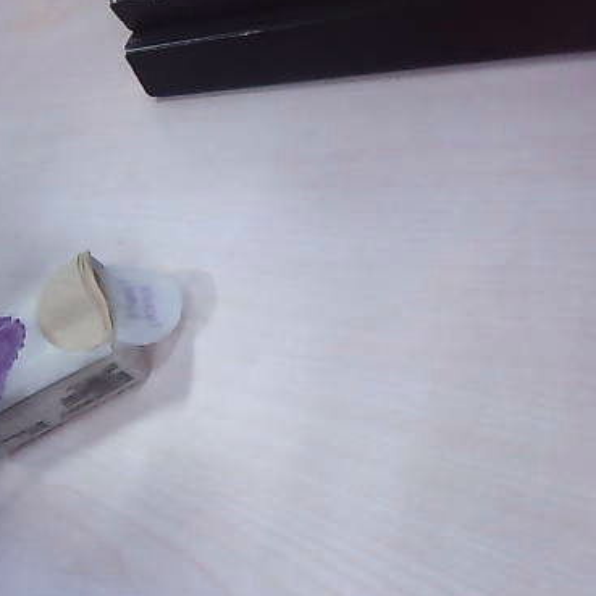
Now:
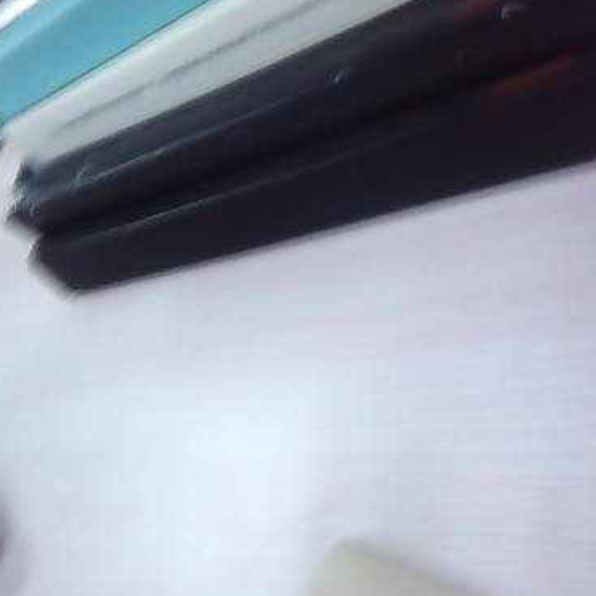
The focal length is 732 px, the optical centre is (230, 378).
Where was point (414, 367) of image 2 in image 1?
[525, 200]
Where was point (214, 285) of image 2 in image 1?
[322, 106]
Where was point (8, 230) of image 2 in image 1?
[80, 21]
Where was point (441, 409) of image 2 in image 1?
[547, 237]
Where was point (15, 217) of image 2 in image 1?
[128, 5]
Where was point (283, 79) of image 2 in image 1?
out of view
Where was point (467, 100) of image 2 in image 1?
out of view
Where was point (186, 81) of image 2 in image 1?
out of view
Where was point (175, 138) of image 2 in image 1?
out of view
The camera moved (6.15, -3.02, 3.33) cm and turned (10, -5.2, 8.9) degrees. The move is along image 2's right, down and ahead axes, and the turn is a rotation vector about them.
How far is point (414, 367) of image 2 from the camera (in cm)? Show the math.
Match in image 1: (525, 200)
Lens distortion: small
Without the rotation = (525, 200) rotated by (-10, 5.2, -8.9) degrees = (572, 278)
Shift in x = 572 − 414 = 158 px
Pixels from centre = 572 − 230 = 342 px
Depth = (focal length × move right − pixels from centre × move ahead) / shift = (732 × 6.15 − 342 × 3.33) / 158 = (4501.8 − 1138.86) / 158 = 3362.94 / 158 = 21.3 cm
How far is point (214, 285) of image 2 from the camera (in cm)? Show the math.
Match in image 1: (322, 106)
Lens distortion: small
Without the rotation = (322, 106) rotated by (-10, 5.2, -8.9) degrees = (352, 226)
Shift in x = 352 − 214 = 138 px
Pixels from centre = 352 − 230 = 122 px
Depth = (focal length × move right − pixels from centre × move ahead) / shift = (732 × 6.15 − 122 × 3.33) / 138 = (4501.8 − 406.26) / 138 = 4095.54 / 138 = 29.7 cm
